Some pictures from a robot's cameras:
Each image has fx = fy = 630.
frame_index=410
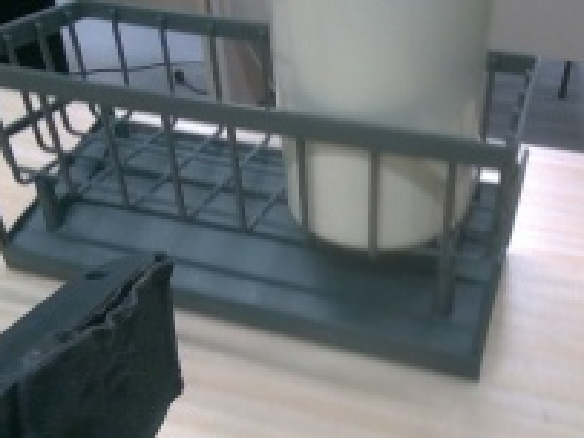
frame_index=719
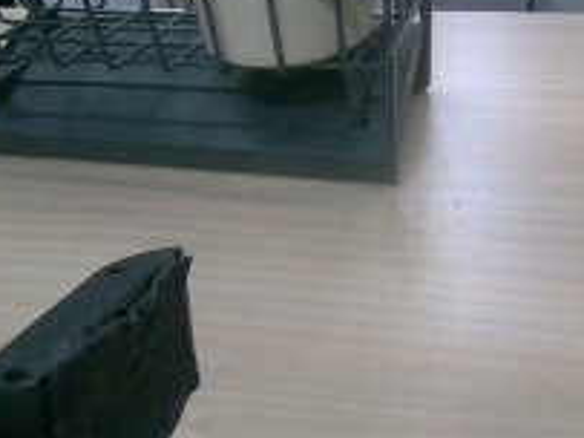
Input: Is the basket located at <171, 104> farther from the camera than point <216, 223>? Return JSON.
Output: {"result": true}
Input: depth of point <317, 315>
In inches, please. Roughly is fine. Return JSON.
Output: {"result_in": 8}
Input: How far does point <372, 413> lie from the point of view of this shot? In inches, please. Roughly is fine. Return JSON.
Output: {"result_in": 7}
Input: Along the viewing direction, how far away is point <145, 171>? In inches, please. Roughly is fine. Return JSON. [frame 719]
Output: {"result_in": 12}
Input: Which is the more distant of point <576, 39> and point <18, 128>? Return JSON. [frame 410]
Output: {"result": "point <576, 39>"}
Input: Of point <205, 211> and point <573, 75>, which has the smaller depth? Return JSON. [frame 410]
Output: {"result": "point <205, 211>"}
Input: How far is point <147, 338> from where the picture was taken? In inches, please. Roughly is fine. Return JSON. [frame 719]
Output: {"result_in": 3}
